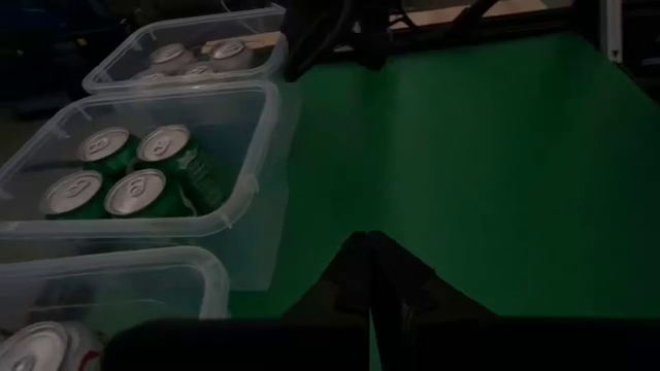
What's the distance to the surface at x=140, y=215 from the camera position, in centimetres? 28.8
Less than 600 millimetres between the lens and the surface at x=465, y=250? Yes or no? Yes.
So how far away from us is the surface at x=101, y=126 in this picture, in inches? 15.2
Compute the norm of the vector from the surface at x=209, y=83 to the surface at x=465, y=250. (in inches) 12.9
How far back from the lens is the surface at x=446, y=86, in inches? 21.4
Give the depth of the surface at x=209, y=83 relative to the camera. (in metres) 0.365
